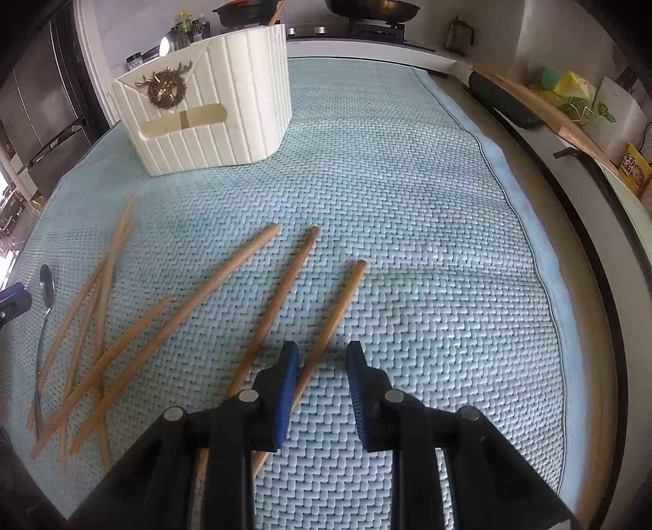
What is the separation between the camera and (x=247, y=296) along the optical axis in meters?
0.14

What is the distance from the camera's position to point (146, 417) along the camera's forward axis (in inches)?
4.17

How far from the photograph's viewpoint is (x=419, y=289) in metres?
0.14

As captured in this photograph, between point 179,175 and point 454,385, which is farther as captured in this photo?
point 179,175

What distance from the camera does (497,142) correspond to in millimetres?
254

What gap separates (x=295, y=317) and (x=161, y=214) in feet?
0.51

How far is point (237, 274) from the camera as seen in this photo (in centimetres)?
15.2

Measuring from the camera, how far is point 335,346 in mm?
130

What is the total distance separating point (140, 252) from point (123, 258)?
0.065ft

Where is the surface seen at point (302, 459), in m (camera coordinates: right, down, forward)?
(-0.010, 0.088, 0.101)

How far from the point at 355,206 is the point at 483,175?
0.16 metres

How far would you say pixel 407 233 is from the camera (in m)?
0.17

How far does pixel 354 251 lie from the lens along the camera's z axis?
15.9 centimetres

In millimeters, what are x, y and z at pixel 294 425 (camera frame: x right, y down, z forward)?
(-14, 71, 110)

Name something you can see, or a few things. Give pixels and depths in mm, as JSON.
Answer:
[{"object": "chopsticks", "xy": [212, 285], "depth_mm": 145}, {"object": "ribbed holder", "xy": [228, 106], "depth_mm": 152}]

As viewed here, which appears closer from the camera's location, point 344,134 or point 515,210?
point 515,210

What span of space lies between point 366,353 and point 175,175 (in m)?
0.24

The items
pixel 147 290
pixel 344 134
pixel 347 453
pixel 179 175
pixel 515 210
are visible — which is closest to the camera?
pixel 347 453
